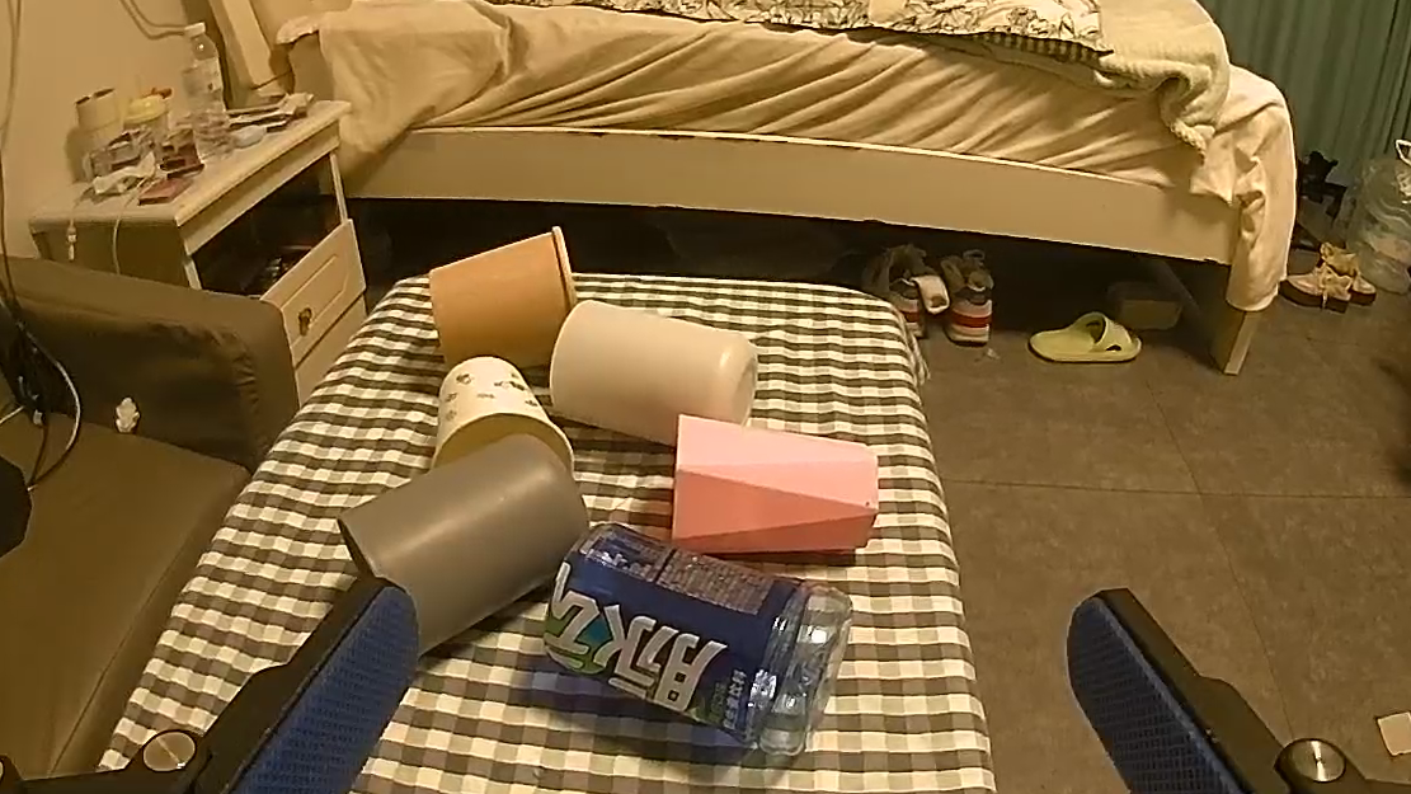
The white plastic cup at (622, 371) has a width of 6.7 centimetres.
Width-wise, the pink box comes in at 5.7 centimetres.
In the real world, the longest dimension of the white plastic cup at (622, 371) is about 11.1 centimetres.
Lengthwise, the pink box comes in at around 9.4 centimetres.
